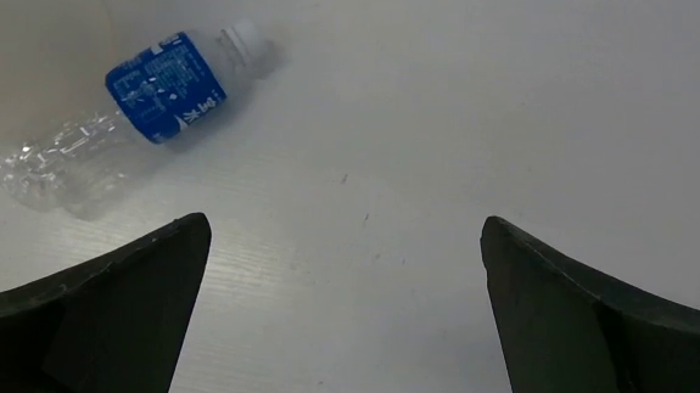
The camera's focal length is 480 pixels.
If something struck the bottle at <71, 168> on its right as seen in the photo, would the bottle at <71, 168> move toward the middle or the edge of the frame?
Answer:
the edge
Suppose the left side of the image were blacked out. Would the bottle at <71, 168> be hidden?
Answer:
yes
